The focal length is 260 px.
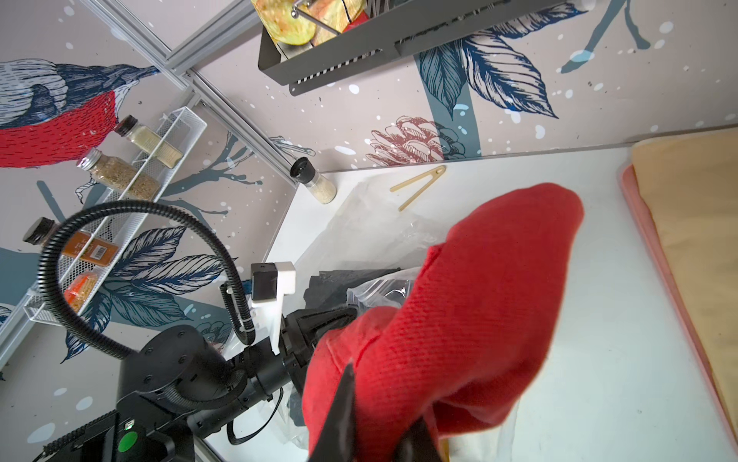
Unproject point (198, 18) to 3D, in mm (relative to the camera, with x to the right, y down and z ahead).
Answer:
(-349, -395, 523)

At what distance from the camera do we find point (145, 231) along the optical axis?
617 millimetres

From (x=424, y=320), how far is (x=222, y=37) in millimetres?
642

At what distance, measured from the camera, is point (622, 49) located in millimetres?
379

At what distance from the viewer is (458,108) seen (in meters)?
0.54

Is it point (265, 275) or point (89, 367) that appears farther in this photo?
point (89, 367)

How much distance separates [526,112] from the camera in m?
0.50

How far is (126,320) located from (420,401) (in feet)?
2.62

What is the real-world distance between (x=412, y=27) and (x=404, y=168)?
41.2 cm

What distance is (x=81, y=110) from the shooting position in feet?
1.72

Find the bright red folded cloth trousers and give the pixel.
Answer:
(459,320)

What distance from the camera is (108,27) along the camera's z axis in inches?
21.51

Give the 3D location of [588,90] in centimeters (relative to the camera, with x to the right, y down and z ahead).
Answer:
(36.9, -21.7, 43.6)

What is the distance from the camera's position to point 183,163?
0.68 metres

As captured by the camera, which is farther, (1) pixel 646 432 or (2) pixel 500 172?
(2) pixel 500 172

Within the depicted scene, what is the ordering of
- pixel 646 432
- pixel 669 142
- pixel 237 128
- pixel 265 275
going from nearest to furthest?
1. pixel 265 275
2. pixel 646 432
3. pixel 669 142
4. pixel 237 128

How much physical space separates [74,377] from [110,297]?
0.15m

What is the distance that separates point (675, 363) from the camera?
0.31 meters
